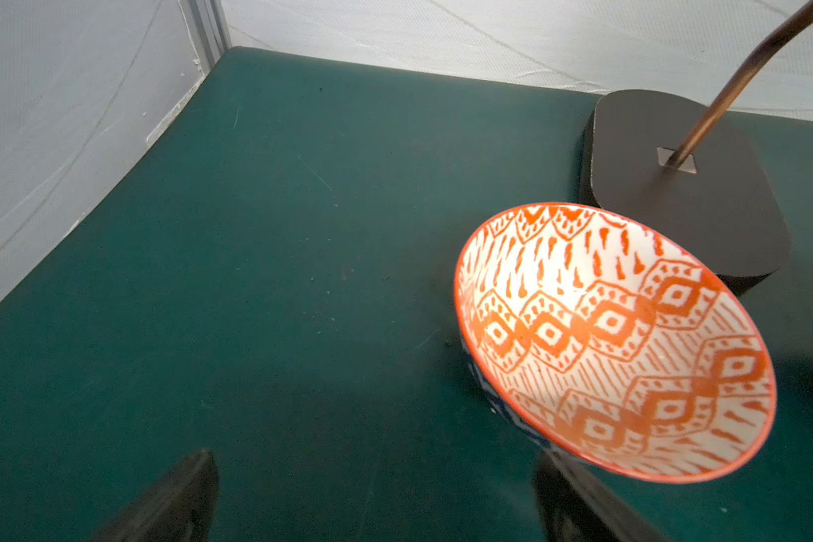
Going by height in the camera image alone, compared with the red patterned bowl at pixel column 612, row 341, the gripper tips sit lower.
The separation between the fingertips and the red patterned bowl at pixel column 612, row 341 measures 0.132 m.
